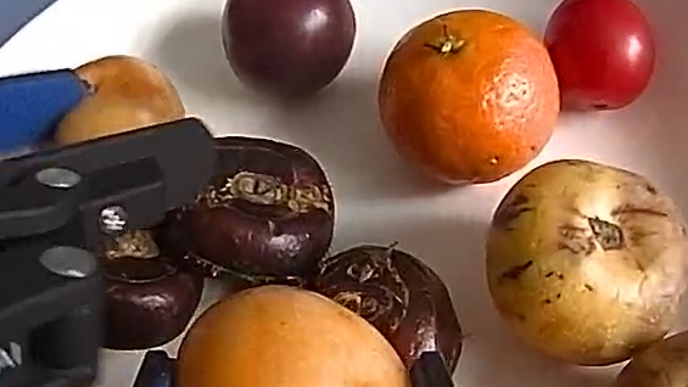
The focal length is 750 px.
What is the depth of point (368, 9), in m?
0.233
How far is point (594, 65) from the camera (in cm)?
17.9
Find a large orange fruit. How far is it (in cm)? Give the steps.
Position in the image: (471, 104)
Endpoints: (384, 125), (553, 69)
Span in the image = sqrt((553 - 384)^2 + (125 - 69)^2) = 178 px
Actual span: about 4.4 cm
Distance = focal length * actual span / span in the image = 750 * 4.4 / 178 = 18.5 cm
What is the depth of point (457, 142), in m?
0.172
